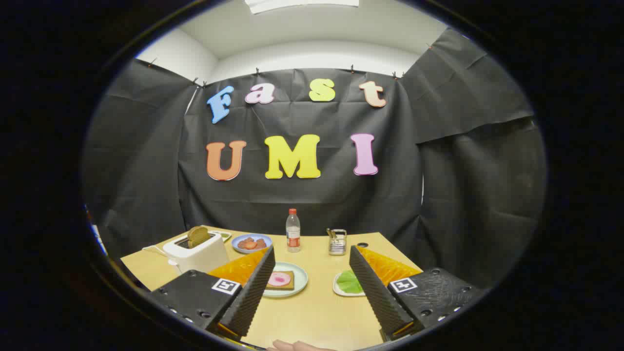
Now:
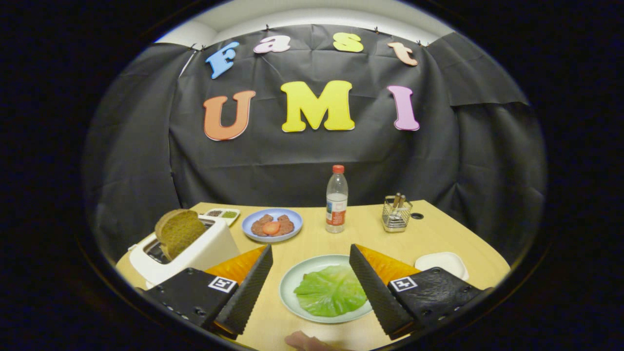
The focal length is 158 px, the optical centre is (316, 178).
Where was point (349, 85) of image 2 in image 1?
[317, 138]
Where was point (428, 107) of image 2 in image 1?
[392, 148]
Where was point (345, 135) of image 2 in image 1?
[313, 181]
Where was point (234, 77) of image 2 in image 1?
[230, 125]
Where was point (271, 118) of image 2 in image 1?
[257, 166]
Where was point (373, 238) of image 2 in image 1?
[320, 258]
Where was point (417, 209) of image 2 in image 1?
[364, 239]
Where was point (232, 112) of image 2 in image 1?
[228, 158]
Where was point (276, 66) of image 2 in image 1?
[261, 119]
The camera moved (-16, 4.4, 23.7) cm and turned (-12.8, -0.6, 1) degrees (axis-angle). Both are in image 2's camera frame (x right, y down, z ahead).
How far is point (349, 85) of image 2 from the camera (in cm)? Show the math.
Same point in image 1: (317, 138)
Lens distortion: too large to triangulate
Depth ~ 67.1 cm
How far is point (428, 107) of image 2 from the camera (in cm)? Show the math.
Same point in image 1: (392, 148)
Lens distortion: too large to triangulate
Depth ~ 67.3 cm
